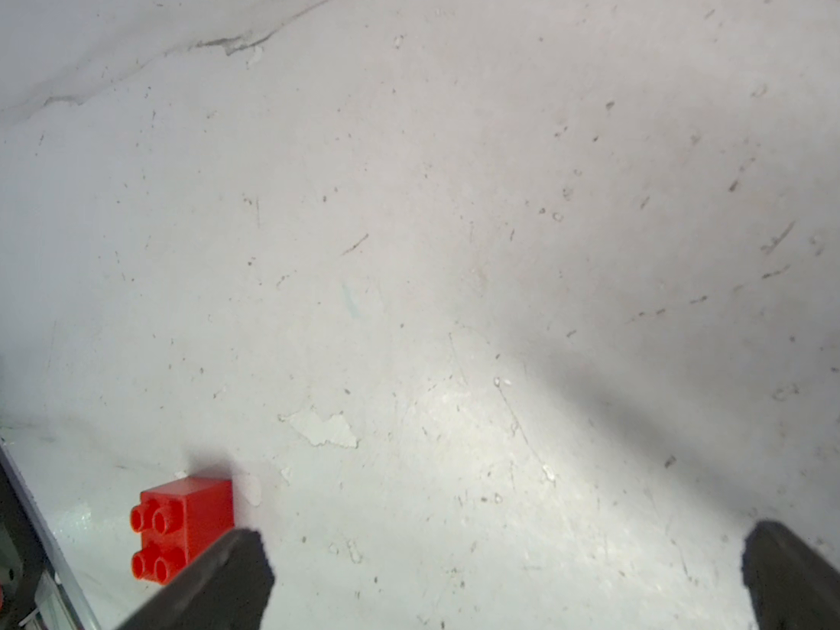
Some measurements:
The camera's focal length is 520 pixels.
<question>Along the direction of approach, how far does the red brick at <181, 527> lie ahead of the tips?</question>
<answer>6.9 centimeters</answer>
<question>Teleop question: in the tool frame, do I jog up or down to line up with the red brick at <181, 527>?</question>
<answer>down</answer>
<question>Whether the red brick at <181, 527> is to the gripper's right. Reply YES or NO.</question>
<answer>NO</answer>
